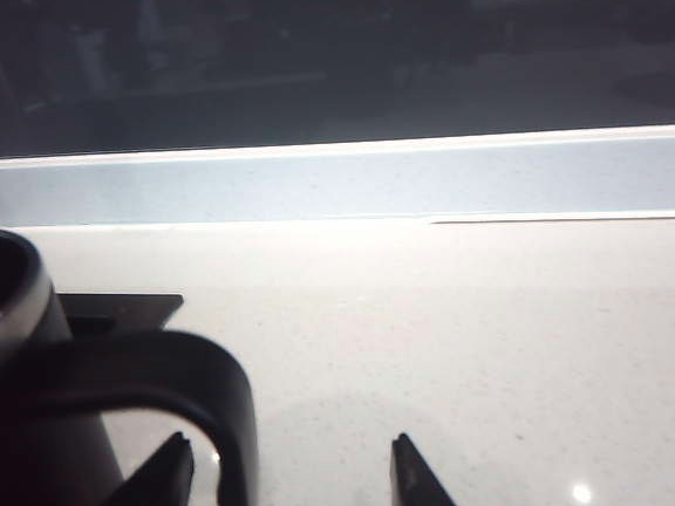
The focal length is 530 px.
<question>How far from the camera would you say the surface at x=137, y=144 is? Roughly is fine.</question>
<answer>41 cm</answer>
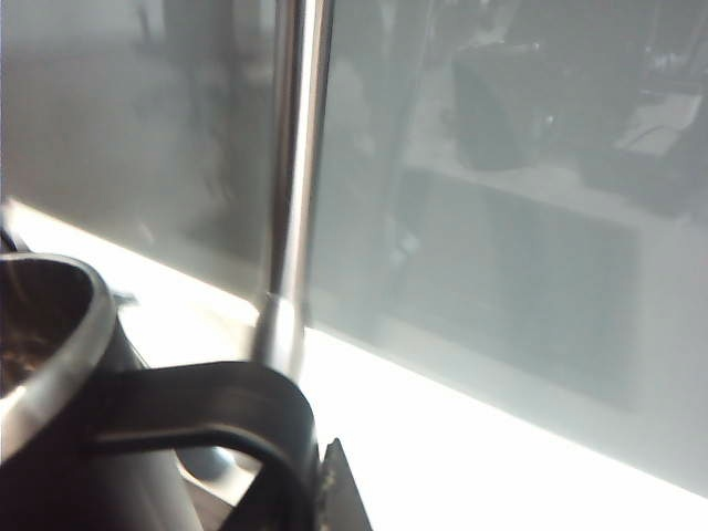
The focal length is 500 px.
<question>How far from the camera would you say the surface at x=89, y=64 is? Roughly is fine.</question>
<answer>36 cm</answer>
